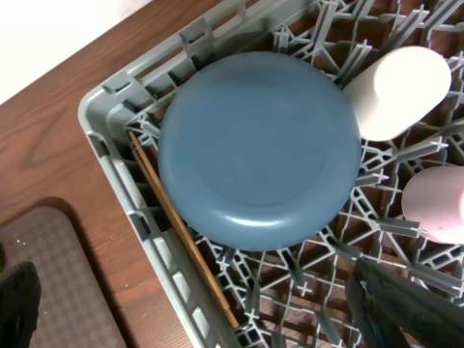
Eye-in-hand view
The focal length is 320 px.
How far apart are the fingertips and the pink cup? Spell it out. ten inches
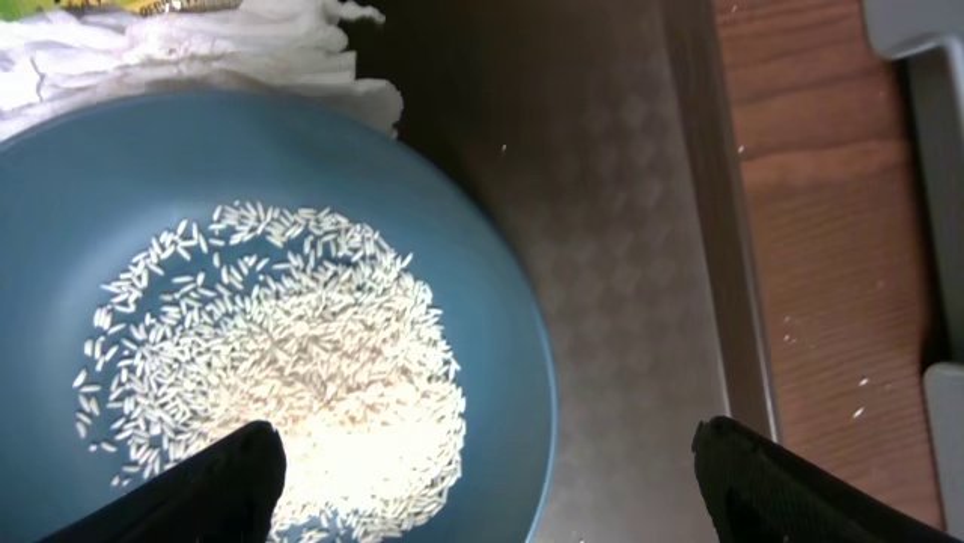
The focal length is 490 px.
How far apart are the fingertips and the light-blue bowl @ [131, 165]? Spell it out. six inches
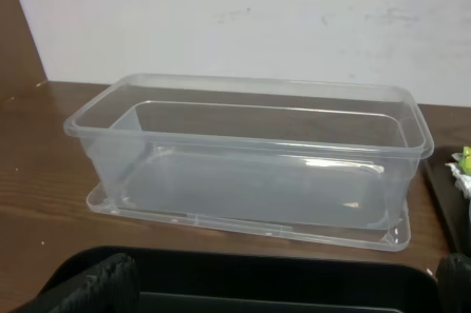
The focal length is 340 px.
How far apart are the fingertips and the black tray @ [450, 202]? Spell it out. thirteen inches
